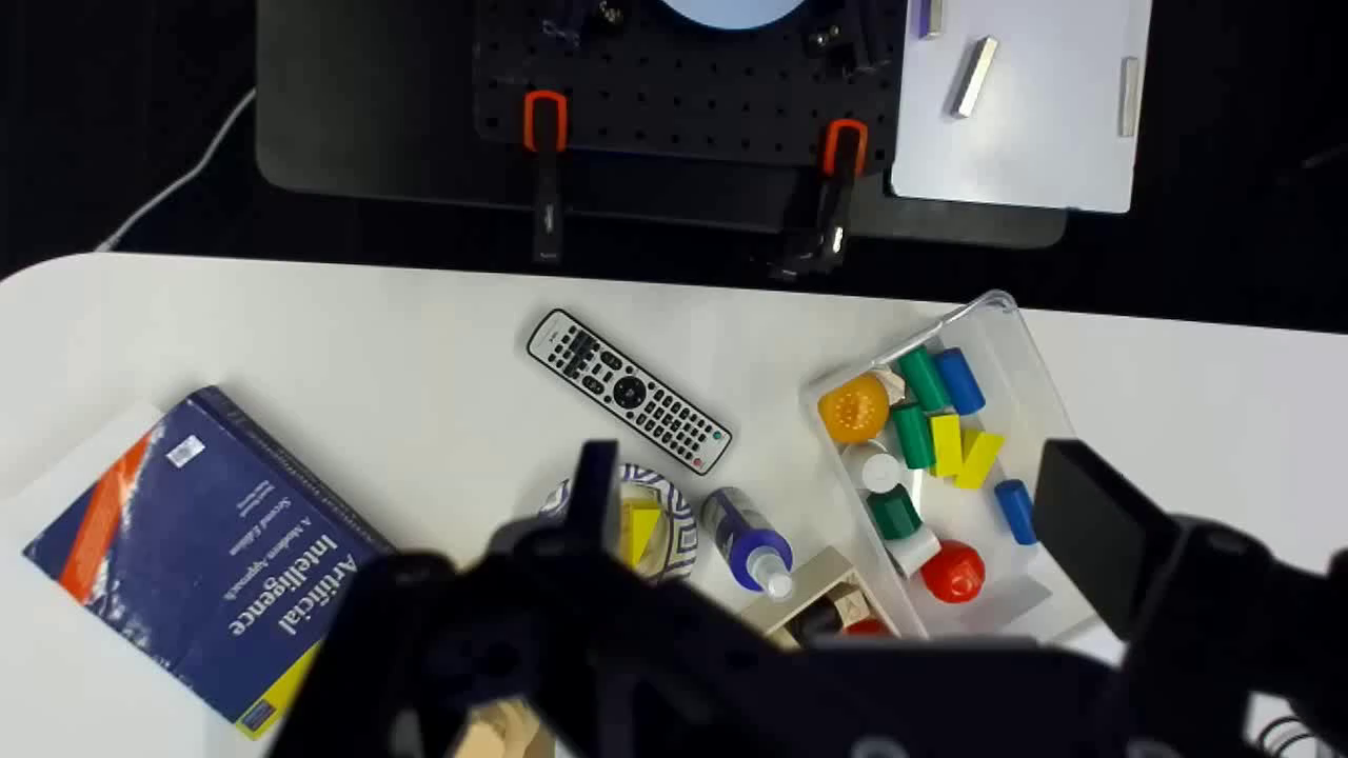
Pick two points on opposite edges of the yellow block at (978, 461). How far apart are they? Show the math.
Physical size ~ 6.1 cm
Opposite edges: (972, 489), (985, 431)
Size in the image = sqrt((985 - 972)**2 + (489 - 431)**2) = 59 px
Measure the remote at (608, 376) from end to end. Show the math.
Physical size ~ 21.2 cm
Opposite edges: (538, 326), (720, 457)
Size in the image = sqrt((720 - 538)**2 + (457 - 326)**2) = 224 px
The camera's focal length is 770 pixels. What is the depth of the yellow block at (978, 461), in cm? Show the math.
Depth = focal length * physical size / size in the image = 770 * 6.1 / 59 = 79.6 cm
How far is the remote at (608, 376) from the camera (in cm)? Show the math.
Depth = focal length * physical size / size in the image = 770 * 21.2 / 224 = 72.9 cm
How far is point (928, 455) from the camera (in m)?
0.771
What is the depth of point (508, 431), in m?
0.713
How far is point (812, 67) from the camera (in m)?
0.621
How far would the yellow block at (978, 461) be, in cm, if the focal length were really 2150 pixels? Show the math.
Depth = focal length * physical size / size in the image = 2150 * 6.1 / 59 = 222.3 cm
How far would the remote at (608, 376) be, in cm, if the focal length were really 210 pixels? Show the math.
Depth = focal length * physical size / size in the image = 210 * 21.2 / 224 = 19.9 cm
